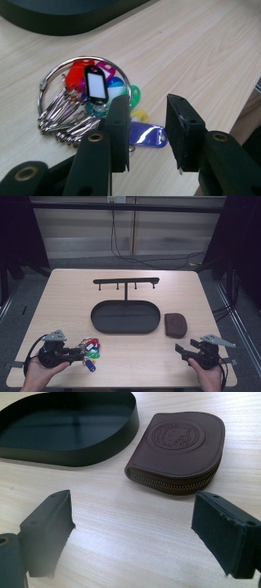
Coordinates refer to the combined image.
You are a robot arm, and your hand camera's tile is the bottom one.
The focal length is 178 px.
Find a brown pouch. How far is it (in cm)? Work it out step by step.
Position in the image: (178, 453)
Edges: (142, 437), (218, 464)
Size in pixels = √((218 − 142)² + (464 − 437)²) = 81 px
True size ≈ 8.5 cm
Depth = focal length × true size / size in pixels = 178 × 8.5 / 81 = 18.7 cm
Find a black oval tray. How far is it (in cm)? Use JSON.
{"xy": [66, 453], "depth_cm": 22.4}
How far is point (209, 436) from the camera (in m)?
0.179
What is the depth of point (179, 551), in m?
0.146
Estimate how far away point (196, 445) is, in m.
0.175
